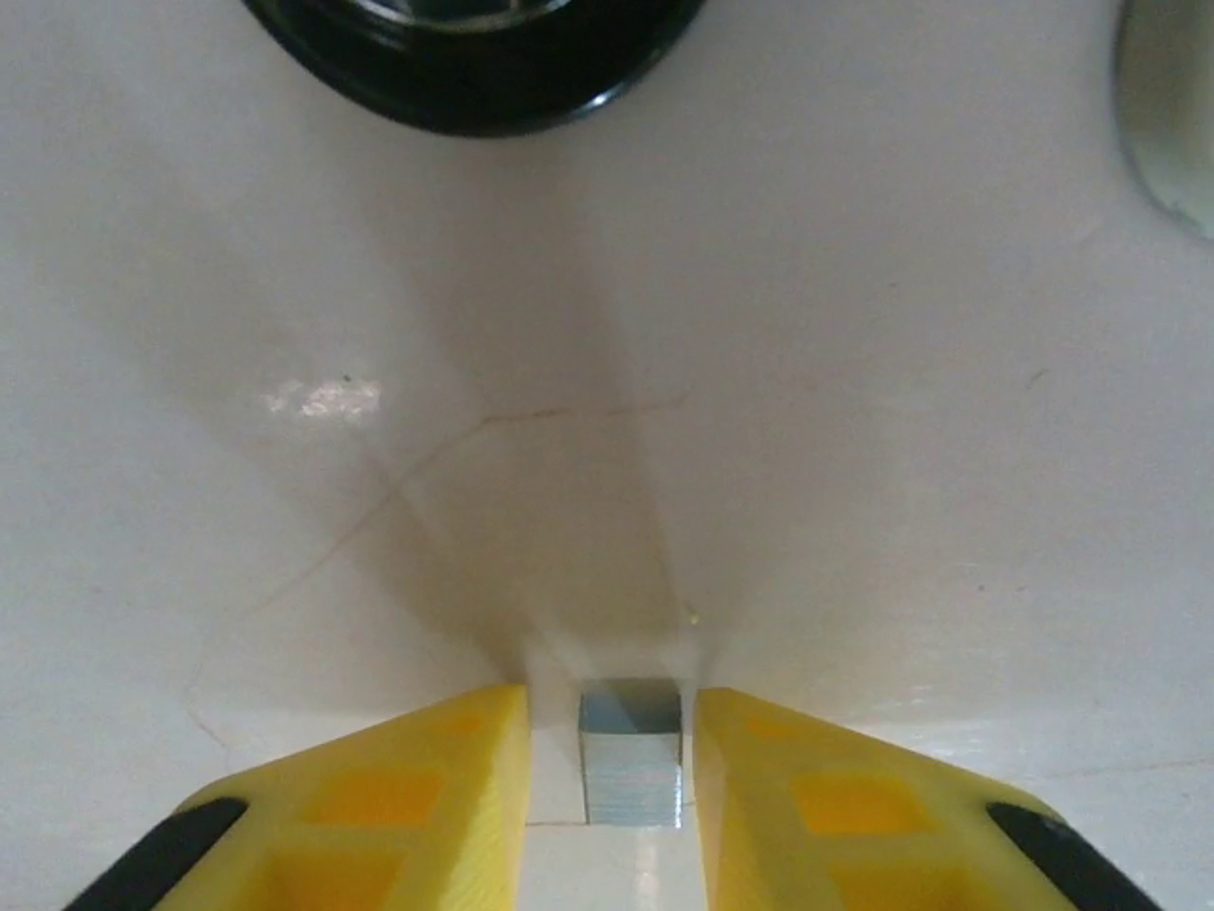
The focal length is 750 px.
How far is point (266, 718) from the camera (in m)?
0.098
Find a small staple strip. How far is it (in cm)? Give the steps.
Location: (630, 754)
Edge pixels: (581, 753), (682, 751)
Size in the image = √((682 - 581)² + (753 - 751)²) = 101 px
True size ≈ 1.3 cm
Distance from the camera = focal length × true size / size in the image = 750 × 1.3 / 101 = 9.7 cm
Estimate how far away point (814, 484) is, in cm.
7.6
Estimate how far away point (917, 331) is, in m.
0.067
